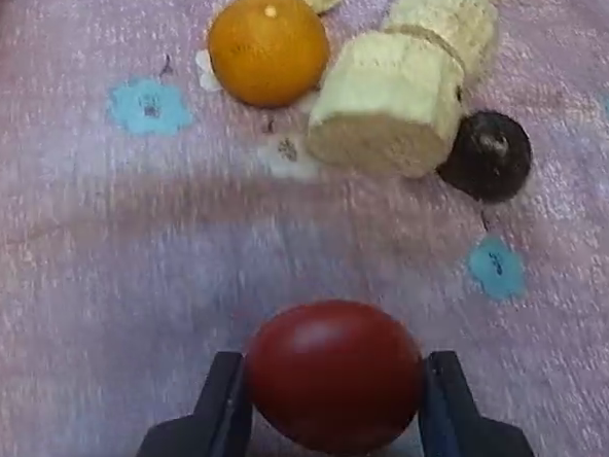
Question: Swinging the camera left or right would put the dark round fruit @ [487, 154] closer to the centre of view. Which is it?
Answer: right

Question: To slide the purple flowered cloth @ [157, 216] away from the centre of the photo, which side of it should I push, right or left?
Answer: right

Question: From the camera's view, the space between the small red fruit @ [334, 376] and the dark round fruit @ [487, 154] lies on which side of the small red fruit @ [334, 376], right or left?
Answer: right

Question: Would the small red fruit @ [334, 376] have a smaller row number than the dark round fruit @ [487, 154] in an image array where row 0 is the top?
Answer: no

